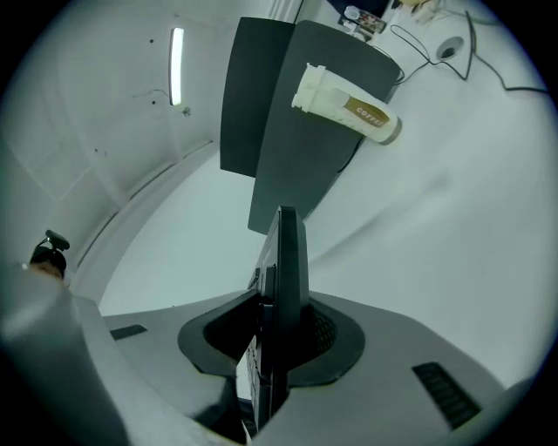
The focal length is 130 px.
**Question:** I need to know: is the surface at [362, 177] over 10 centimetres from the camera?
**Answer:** Yes.

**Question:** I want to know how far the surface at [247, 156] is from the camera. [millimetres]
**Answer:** 525 millimetres.

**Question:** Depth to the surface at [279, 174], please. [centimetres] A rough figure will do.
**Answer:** 42 centimetres.

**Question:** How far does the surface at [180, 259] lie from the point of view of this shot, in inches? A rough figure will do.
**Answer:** 51 inches.

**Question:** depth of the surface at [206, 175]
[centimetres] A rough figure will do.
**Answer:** 220 centimetres.

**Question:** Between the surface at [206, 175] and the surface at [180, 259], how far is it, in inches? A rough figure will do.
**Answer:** 63 inches.

